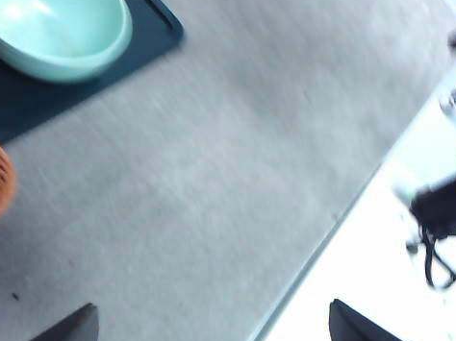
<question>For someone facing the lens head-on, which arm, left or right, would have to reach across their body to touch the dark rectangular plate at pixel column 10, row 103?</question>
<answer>Left.</answer>
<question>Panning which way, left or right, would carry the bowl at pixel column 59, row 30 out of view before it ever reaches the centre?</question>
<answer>Right.</answer>
